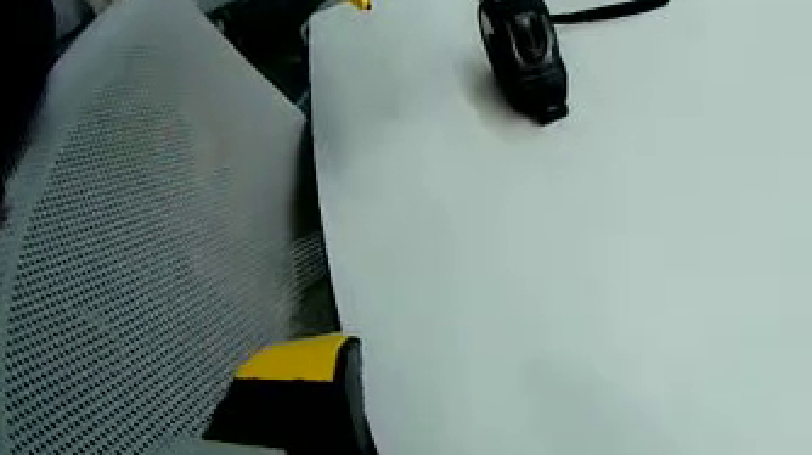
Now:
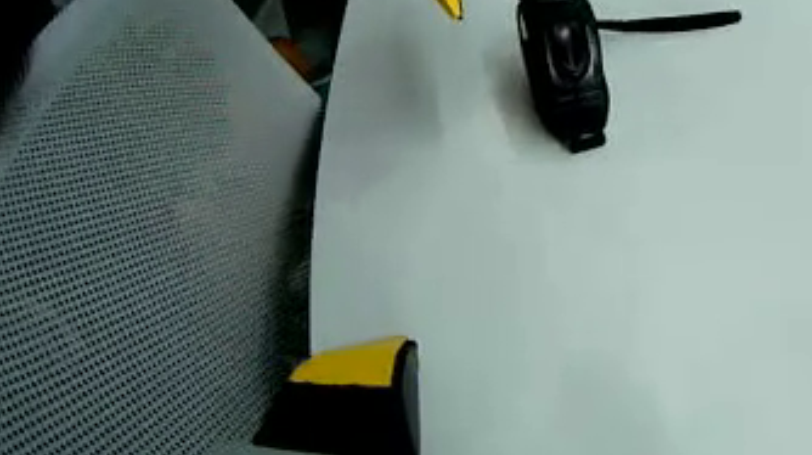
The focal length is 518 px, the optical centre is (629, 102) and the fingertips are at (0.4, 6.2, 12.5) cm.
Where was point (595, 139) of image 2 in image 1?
[559, 110]
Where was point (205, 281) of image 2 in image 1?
[230, 285]
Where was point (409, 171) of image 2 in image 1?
[398, 165]
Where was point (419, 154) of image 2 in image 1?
[404, 148]
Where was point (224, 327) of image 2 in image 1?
[253, 327]
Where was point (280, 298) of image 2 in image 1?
[301, 295]
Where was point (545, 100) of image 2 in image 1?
[510, 83]
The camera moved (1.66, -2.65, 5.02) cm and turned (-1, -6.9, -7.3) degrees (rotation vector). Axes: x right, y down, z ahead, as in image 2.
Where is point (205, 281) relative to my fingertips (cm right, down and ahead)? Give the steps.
In image 1: (230, 285)
Lens distortion: too large to triangulate
Depth ≈ 19.3 cm
Right of the camera ≈ -22.5 cm
Down from the camera ≈ 9.5 cm
From the fingertips = (right, down, depth) - fingertips = (-22.5, 9.5, 19.3) - (0.4, 6.2, 12.5) = (-22.9, 3.3, 6.8) cm
Between the fingers? no
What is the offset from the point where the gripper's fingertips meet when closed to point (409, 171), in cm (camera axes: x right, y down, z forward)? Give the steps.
In image 1: (398, 165)
Lens distortion: significant, but it mostly cancels in the depth
Corrected for the turn = (398, 165) rotated by (1, 6.9, 7.3) degrees = (464, 129)
Disparity in x = 464 - 409 = 55 px
Pixels from centre = 464 - 629 = -165 px
Depth = (focal length × move right - pixels from centre × move ahead) / disparity = (518 × 1.66 - (-165) × 5.02) / 55 = (859.88 - (-828.3)) / 55 = 1688.18 / 55 = 30.7 cm
Right of the camera ≈ -14.0 cm
Down from the camera ≈ 4.4 cm
From the fingertips = (right, down, depth) - fingertips = (-14.0, 4.4, 30.7) - (0.4, 6.2, 12.5) = (-14.4, -1.8, 18.2) cm
Between the fingers? no
